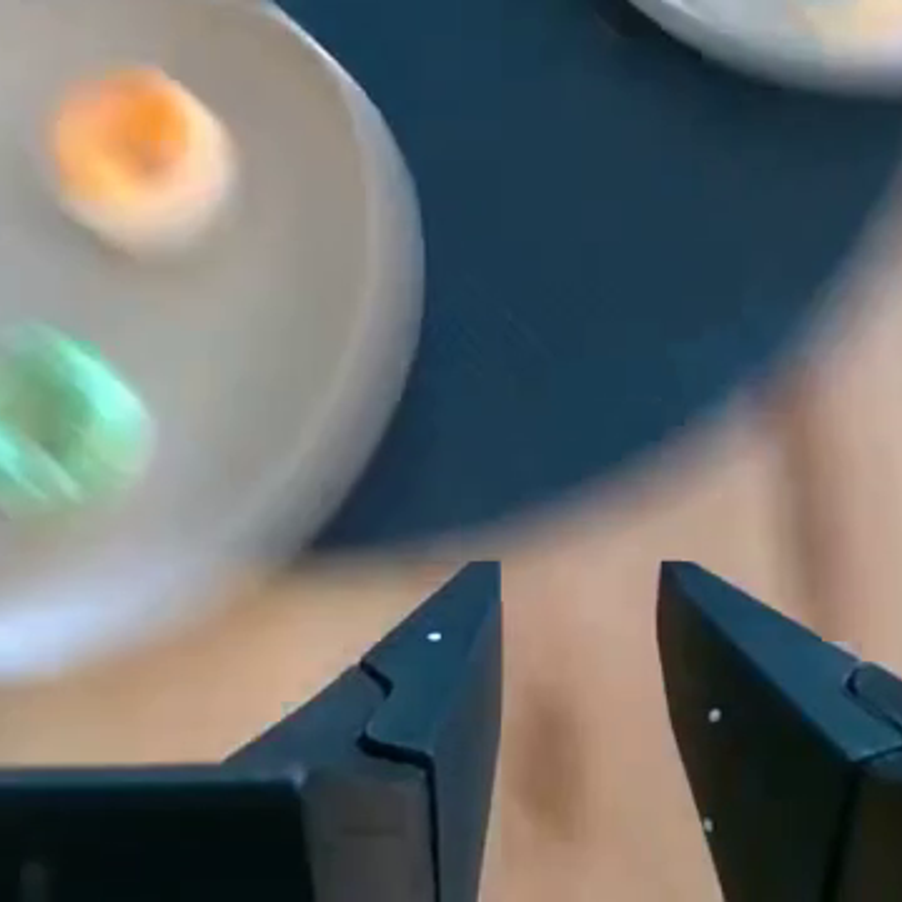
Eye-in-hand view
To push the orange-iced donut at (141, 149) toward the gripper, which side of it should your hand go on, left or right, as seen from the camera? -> left
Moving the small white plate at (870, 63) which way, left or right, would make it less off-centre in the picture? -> left
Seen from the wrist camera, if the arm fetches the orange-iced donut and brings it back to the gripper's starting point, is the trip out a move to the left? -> yes
